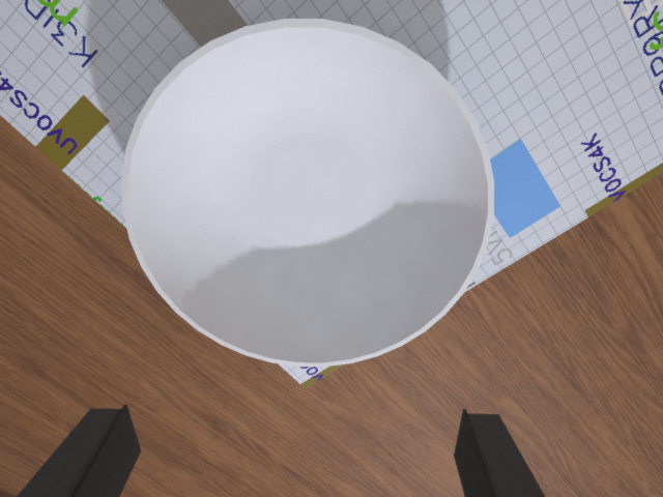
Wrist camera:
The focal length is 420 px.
The distance between the lens and the spot at (x=532, y=143) is 23.0 cm.
The distance between the lens and the bowl near (x=308, y=193) is 23.9 cm.
The distance between the lens and the spot at (x=371, y=326) is 24.7 cm.
The distance between the lens and the spot at (x=460, y=239) is 21.9 cm.
The distance between the lens and the spot at (x=55, y=293) is 27.6 cm.
The distance between the lens and the spot at (x=443, y=193) is 22.1 cm.
Of the spot at (x=568, y=238) and the spot at (x=171, y=369), the camera is closer to the spot at (x=568, y=238).
